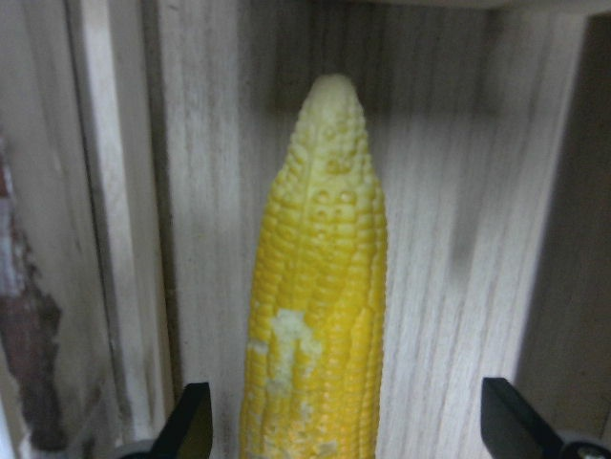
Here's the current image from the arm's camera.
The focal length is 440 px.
> Need the left-right offset of the corn at (315, 306) wrt the fingertips.
left by 10 millimeters
